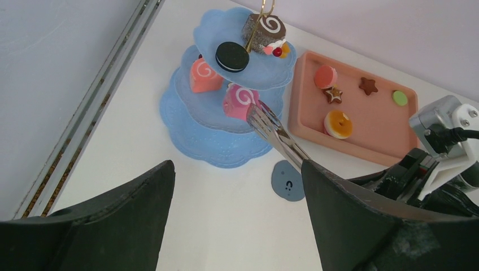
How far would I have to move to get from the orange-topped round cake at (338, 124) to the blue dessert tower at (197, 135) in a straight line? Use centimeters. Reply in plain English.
Going straight from the orange-topped round cake at (338, 124) to the blue dessert tower at (197, 135) covers 30.8cm.
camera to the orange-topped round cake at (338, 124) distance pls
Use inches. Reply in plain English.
From the lens, the orange-topped round cake at (338, 124) is about 21.2in away.
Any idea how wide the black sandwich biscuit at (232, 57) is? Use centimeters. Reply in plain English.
To grasp the black sandwich biscuit at (232, 57), the gripper must open about 4.6cm.
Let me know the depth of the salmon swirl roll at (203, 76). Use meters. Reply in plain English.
Seen from the camera, the salmon swirl roll at (203, 76) lies at a depth of 0.395m.
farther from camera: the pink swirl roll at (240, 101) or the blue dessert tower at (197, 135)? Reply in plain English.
From the camera's viewpoint, the farther of the pink swirl roll at (240, 101) and the blue dessert tower at (197, 135) is the blue dessert tower.
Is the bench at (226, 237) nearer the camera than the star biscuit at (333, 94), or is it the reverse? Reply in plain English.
From the camera's viewpoint, the closer of the bench at (226, 237) and the star biscuit at (333, 94) is the bench.
